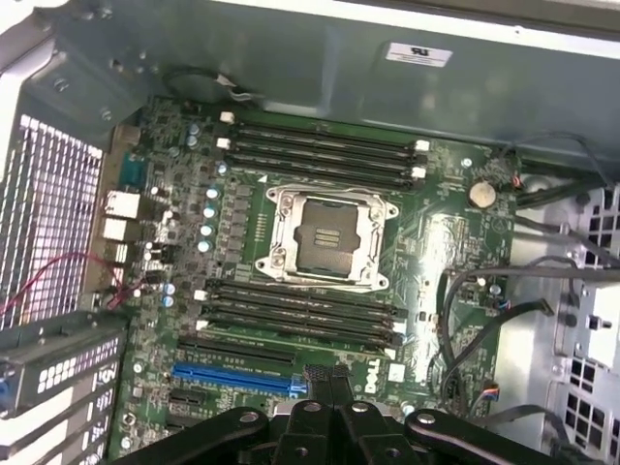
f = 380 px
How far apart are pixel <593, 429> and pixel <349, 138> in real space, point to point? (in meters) about 0.277 m
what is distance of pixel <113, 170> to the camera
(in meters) about 0.280 m
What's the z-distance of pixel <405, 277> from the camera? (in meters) about 0.298 m
